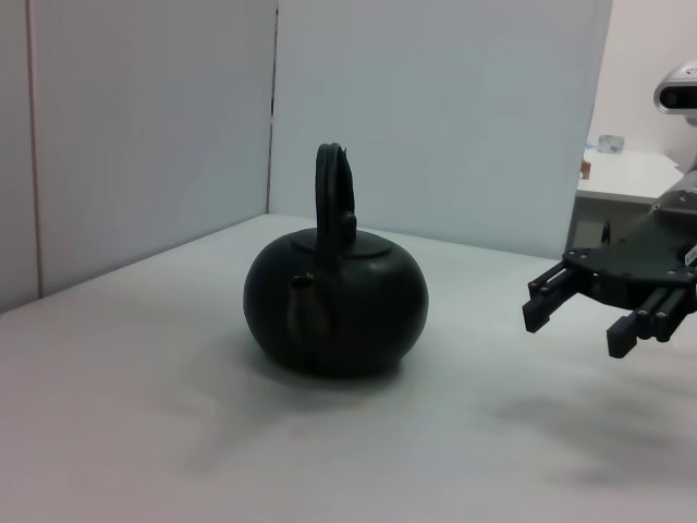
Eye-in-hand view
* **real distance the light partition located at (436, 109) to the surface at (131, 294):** 43.7 cm.
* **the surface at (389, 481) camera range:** 35.1 cm.
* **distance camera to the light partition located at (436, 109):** 81.7 cm.
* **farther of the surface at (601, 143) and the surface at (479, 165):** The surface at (601, 143).
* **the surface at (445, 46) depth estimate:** 79.5 cm.
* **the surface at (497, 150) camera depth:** 80.5 cm.
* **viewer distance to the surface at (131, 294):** 58.6 cm.
